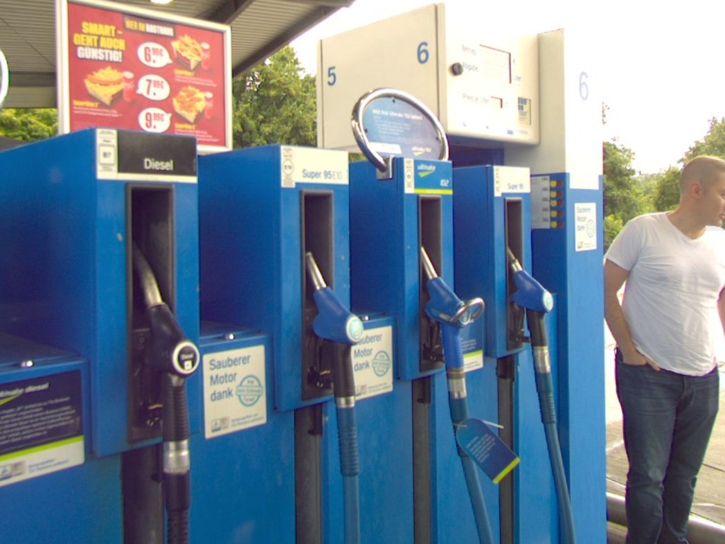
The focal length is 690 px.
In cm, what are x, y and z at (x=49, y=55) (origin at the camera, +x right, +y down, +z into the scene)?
(-47, -31, 96)

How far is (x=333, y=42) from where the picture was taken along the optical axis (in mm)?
2185

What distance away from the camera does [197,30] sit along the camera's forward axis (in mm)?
1442

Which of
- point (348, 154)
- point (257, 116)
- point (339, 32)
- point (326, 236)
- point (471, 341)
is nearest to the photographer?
point (348, 154)

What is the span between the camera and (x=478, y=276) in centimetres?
2230

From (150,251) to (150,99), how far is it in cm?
46

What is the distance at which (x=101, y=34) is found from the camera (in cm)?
142

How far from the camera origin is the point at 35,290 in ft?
7.38

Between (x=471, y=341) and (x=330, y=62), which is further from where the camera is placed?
(x=471, y=341)

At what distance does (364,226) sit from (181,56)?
603mm

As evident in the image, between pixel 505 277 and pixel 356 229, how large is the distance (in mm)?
20914

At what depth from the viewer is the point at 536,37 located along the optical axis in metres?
2.11

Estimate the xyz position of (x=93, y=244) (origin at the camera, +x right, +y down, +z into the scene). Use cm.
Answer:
(-74, -7, 183)

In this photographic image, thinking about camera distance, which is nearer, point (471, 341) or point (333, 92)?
point (333, 92)

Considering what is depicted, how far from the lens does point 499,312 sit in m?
12.4

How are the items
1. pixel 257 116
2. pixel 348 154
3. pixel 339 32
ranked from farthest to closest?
1. pixel 339 32
2. pixel 257 116
3. pixel 348 154

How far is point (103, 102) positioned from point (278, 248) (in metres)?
0.85

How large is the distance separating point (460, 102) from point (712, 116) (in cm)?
5935

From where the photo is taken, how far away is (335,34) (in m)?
2.17

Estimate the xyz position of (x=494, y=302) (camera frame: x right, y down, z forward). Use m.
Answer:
(2.62, 0.57, 14.28)

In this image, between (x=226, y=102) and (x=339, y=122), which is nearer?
(x=339, y=122)

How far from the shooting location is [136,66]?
1345mm

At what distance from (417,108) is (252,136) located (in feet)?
1.73
